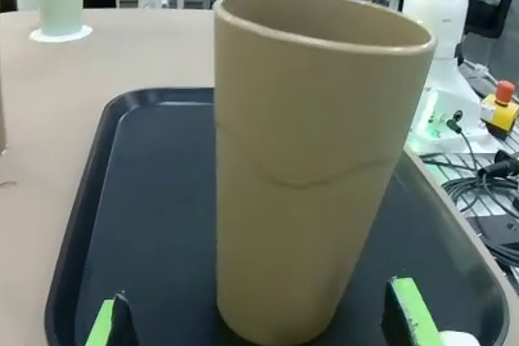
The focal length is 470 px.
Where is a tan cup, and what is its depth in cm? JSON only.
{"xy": [320, 73], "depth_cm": 14.0}
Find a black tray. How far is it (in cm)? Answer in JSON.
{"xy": [140, 237], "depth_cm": 29.3}
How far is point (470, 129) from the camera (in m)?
0.772
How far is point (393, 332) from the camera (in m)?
0.119
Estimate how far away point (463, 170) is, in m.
0.675
